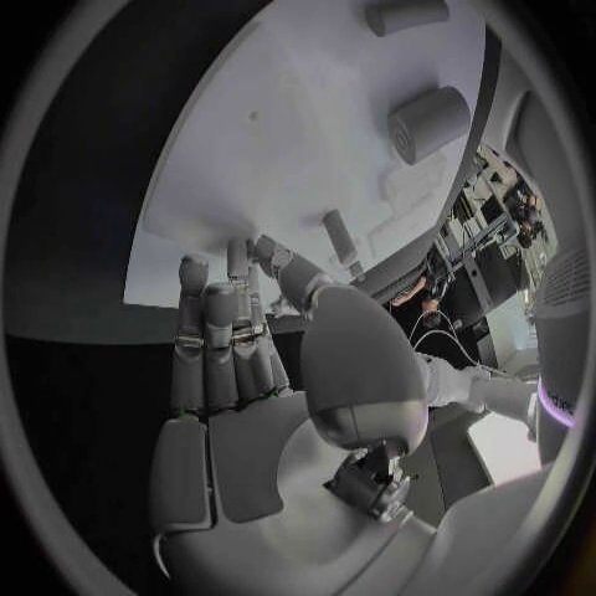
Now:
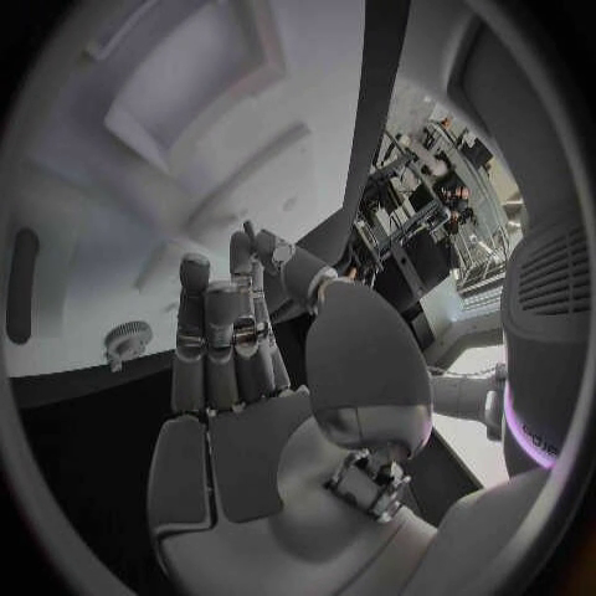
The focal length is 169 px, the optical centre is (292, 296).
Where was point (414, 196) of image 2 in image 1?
[485, 207]
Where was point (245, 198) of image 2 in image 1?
[397, 222]
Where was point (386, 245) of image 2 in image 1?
[458, 255]
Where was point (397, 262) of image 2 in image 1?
[468, 274]
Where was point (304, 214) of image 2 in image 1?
[414, 231]
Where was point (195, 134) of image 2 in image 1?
[398, 196]
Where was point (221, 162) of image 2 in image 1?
[399, 206]
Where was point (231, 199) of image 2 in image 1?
[393, 222]
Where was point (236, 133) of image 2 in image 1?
[409, 196]
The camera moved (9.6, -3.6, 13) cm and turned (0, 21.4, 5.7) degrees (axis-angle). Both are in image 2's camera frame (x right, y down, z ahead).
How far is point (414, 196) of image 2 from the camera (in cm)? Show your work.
Same point in image 1: (485, 207)
Lens distortion: too large to triangulate
Estimated depth ~ 111.1 cm
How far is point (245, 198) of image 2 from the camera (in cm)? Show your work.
Same point in image 1: (397, 222)
Lens distortion: too large to triangulate
Estimated depth ~ 12.4 cm
